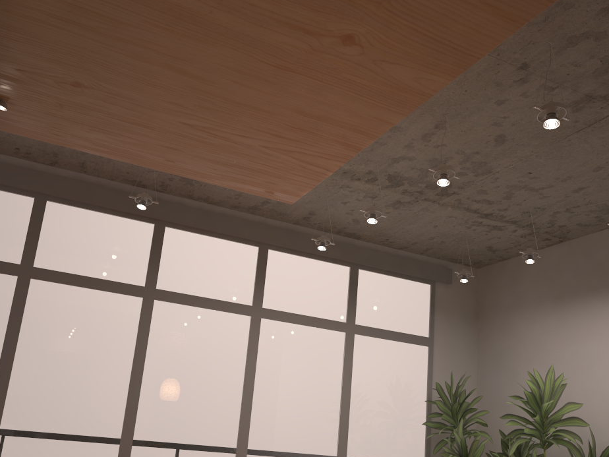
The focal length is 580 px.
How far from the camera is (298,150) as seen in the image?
8.90ft

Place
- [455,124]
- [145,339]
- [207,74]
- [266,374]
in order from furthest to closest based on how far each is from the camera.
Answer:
[266,374], [145,339], [455,124], [207,74]

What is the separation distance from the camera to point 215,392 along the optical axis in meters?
5.08

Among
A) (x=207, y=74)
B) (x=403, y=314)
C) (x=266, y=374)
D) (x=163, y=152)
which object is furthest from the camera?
(x=403, y=314)

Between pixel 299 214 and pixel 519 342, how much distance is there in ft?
8.56

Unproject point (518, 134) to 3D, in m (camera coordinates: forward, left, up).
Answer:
(3.95, -1.41, 0.61)

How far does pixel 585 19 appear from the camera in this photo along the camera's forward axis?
292 centimetres

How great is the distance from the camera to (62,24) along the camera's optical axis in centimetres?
200

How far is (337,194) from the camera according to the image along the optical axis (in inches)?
201

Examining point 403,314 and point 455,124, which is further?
point 403,314

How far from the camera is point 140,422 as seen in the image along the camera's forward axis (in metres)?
4.74

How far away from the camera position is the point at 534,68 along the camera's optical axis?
329 centimetres

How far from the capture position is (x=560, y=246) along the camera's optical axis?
18.9 ft

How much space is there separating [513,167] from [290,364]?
8.66 feet

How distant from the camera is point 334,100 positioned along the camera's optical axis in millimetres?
2301

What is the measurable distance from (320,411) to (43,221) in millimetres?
3034

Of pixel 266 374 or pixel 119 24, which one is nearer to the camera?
pixel 119 24

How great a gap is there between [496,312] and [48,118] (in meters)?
5.12

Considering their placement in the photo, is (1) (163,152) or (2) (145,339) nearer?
(1) (163,152)

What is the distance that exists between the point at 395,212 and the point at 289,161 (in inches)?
107

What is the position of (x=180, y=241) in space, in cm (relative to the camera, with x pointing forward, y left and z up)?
(534, 114, -12)

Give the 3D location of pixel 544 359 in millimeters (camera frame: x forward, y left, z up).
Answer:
(5589, -2317, -1260)

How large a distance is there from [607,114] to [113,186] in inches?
153
